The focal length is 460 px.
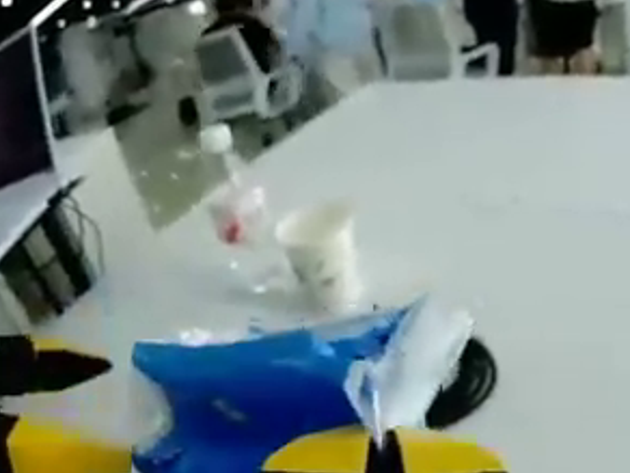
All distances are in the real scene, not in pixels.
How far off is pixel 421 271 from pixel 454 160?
0.857 ft

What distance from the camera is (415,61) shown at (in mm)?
2398

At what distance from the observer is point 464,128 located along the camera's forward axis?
2.402 ft

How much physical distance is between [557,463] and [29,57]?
0.772 meters

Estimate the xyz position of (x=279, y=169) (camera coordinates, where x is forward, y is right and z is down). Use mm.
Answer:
(798, -63, -117)

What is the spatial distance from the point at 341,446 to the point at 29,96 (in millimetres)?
692

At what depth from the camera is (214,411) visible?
6.51 inches

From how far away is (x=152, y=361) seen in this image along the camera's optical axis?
7.18 inches

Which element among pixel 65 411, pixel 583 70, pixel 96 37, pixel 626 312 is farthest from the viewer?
pixel 96 37

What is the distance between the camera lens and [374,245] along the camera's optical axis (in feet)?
1.642

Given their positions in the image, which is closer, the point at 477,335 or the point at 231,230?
the point at 477,335

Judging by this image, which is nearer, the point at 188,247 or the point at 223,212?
the point at 223,212

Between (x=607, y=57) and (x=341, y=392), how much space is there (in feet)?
9.619

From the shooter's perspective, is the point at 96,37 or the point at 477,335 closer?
the point at 477,335

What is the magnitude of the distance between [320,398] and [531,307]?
0.279 meters

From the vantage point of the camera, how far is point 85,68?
15.082 ft

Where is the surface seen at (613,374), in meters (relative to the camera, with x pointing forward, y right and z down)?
(0.262, 0.207, 0.100)

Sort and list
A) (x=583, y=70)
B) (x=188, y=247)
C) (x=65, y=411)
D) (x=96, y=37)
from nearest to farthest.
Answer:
(x=65, y=411) → (x=188, y=247) → (x=583, y=70) → (x=96, y=37)

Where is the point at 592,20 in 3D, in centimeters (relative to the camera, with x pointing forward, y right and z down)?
(197.6, 148.5, -120.3)

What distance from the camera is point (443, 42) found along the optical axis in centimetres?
213.8

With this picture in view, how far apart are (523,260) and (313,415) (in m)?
0.335

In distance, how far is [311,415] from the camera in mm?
134

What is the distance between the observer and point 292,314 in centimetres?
43.8
